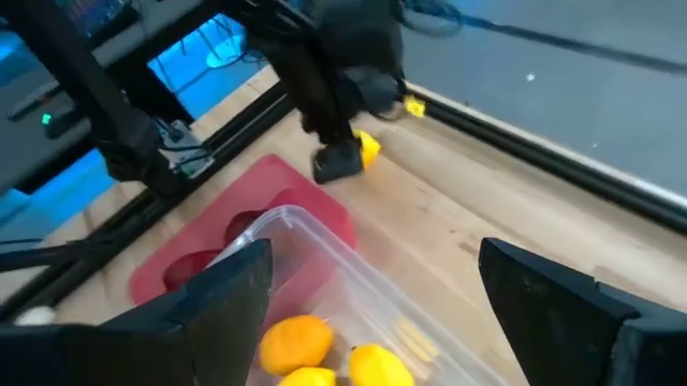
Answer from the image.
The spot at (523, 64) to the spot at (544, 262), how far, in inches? Somewhere around 79.5 in.
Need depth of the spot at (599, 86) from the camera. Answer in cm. Looks like 156.0 cm.
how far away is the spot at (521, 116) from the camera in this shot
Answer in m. About 1.599 m from the camera.
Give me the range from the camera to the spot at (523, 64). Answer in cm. 178.6 cm.
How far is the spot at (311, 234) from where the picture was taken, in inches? About 11.8 in from the camera.
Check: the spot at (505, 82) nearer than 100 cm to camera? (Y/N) N
